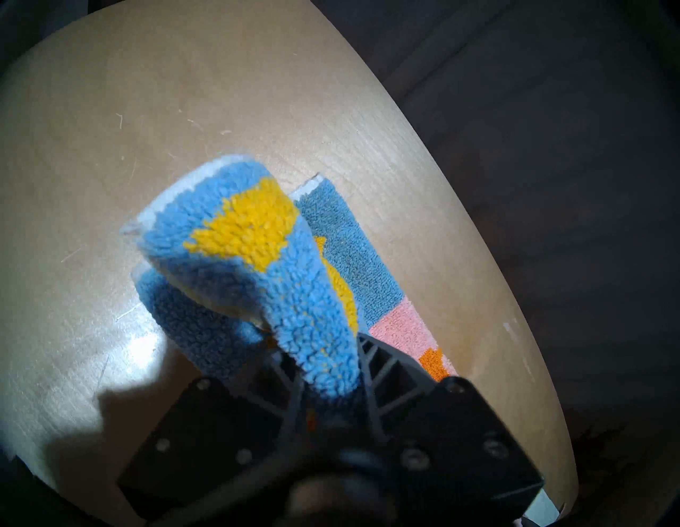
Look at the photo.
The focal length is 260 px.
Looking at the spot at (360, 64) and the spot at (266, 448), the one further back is the spot at (360, 64).
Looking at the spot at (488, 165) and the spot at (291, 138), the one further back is the spot at (488, 165).
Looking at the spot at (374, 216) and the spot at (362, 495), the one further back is the spot at (374, 216).
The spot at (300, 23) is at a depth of 22.7cm.
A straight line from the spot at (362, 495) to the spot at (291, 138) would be 20.8cm long.
